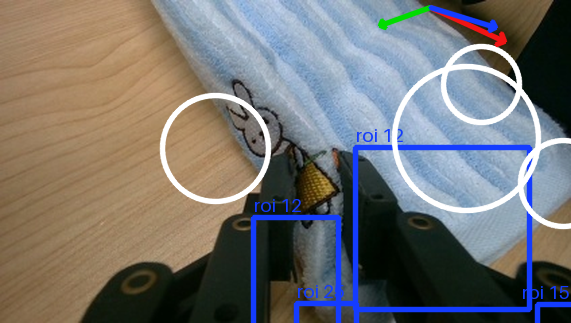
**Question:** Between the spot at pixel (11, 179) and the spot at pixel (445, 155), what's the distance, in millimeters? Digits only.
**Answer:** 163

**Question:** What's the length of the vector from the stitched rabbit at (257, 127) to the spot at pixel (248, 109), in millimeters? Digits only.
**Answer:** 7

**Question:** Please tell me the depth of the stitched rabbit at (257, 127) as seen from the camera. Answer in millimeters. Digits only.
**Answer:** 98

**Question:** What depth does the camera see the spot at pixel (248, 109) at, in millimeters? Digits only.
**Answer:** 99

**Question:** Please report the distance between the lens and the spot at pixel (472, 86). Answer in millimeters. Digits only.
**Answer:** 139

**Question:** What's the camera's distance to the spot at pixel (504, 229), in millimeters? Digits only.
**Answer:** 110

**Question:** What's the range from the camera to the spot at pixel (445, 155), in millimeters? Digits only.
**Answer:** 110

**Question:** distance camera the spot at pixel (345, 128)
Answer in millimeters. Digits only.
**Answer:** 112

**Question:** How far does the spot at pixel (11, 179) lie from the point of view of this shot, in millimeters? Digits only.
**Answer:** 108

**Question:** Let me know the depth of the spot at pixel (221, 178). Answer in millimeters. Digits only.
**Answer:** 116

